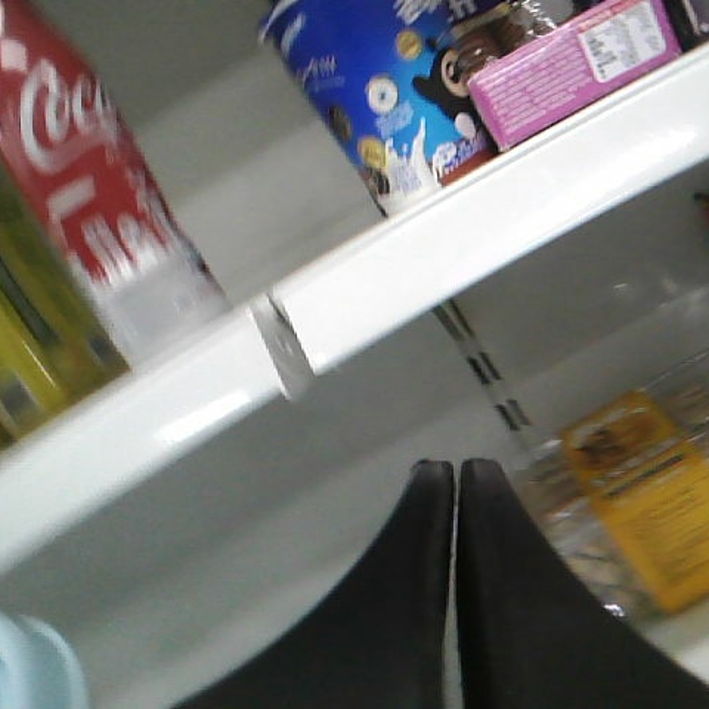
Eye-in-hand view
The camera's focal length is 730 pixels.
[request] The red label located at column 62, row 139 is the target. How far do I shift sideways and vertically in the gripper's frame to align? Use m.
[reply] Left by 0.158 m, then up by 0.037 m.
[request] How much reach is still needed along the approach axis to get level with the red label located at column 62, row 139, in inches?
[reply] 8.1 in.
